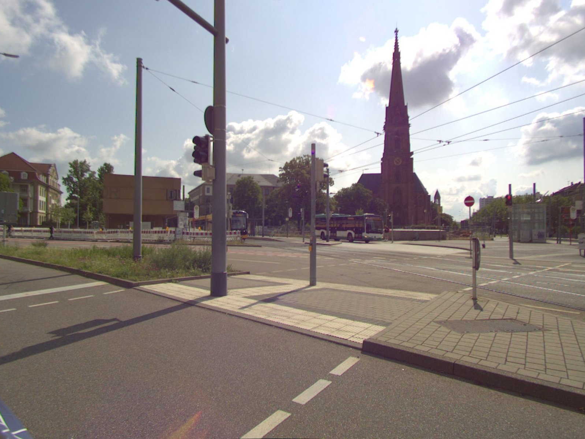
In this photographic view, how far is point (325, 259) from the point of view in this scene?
1752 centimetres

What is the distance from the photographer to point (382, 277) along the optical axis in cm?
1097

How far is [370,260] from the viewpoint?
57.1 feet

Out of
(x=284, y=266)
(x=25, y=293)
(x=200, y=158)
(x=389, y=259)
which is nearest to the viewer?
(x=200, y=158)

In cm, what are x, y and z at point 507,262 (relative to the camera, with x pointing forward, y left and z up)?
(1650, -947, -184)

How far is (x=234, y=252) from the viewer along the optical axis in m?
22.0

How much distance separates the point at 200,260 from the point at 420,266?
850 centimetres

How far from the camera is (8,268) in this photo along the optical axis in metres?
12.2

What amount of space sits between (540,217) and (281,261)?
38354mm

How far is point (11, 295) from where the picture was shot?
24.7 feet

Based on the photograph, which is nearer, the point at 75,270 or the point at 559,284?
the point at 559,284

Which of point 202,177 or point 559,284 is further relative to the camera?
point 559,284

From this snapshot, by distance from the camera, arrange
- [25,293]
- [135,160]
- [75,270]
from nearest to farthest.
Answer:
[25,293], [75,270], [135,160]

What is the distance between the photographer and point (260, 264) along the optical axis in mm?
15135

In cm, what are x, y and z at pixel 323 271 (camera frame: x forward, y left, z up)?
(1263, -105, -174)

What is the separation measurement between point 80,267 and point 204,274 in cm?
389

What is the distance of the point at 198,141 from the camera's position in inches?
282

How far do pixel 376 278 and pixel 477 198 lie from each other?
1540 centimetres

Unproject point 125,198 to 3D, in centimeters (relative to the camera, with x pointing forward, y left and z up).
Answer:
(4395, 2050, 255)

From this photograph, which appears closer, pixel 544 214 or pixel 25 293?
pixel 25 293

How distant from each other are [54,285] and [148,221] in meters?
42.1

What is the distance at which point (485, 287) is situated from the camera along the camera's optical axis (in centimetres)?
910

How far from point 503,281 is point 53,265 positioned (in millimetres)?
13892
